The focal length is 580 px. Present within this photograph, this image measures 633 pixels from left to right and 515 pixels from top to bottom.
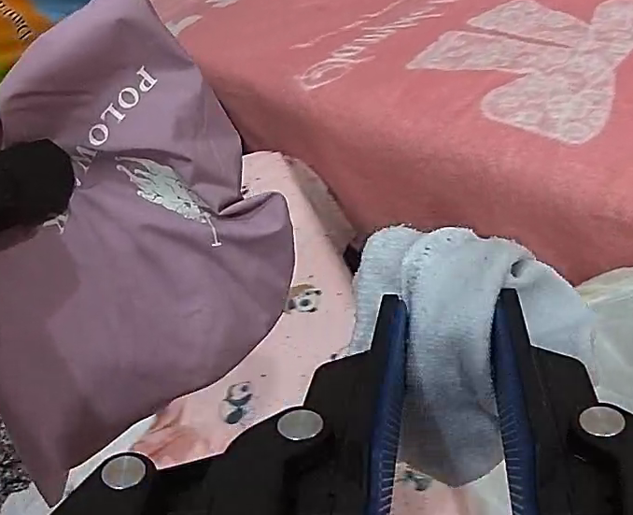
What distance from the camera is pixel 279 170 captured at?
1.815ft

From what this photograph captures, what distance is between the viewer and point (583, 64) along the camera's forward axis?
17.57 inches

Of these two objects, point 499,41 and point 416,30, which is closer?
point 499,41

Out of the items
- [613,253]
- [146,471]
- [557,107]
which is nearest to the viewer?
[146,471]

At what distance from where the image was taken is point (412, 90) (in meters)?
0.491

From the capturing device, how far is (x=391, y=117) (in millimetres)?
482

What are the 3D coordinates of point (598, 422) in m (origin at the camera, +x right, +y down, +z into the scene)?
(0.038, 0.024, 0.071)

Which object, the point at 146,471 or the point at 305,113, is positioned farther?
the point at 305,113

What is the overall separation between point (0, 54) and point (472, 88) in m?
0.884

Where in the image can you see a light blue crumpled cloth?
(457,314)

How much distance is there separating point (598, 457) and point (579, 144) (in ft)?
1.191

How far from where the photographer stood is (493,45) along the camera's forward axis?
508mm

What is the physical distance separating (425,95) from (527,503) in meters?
0.448

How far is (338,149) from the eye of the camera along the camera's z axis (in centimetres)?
55.5

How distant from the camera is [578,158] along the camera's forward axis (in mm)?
372

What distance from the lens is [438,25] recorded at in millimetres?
572

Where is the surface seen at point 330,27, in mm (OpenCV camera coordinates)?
(9, -267, 646)

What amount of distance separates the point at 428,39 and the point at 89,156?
491mm
